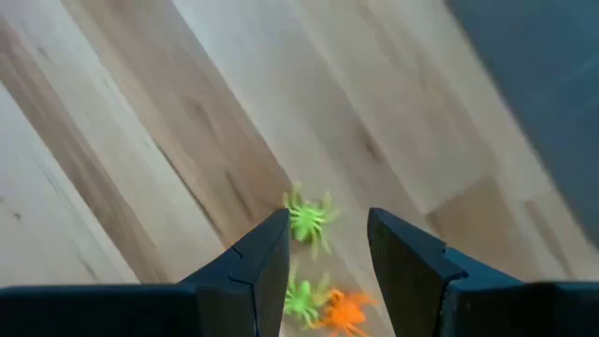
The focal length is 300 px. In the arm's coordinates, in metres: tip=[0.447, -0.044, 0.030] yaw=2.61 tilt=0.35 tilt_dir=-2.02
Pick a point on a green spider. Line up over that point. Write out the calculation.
Green spider: pixel (308, 221)
Spot straight below the gripper: (328, 206)
Offset right in the image ≈ -0.010 m
Offset up in the image ≈ -0.007 m
Image right, in the arm's axes = (cos(yaw), sin(yaw)) = (cos(2.61), sin(2.61)) = (-0.862, 0.507)
Image up, in the arm's axes = (-sin(yaw), cos(yaw)) = (-0.507, -0.862)
Move = offset right × image right + offset up × image up = -0.010 × (-0.862, 0.507) + (-0.007) × (-0.507, -0.862) = (0.012, 0.001) m
Goal = tip + move = (0.447, -0.044) + (0.012, 0.001) = (0.459, -0.043) m
Length of the move = √(0.012² + 0.001²) = 0.012 m
Lined up before moving (within 0.02 m)? 0.012 < 0.02, so yes
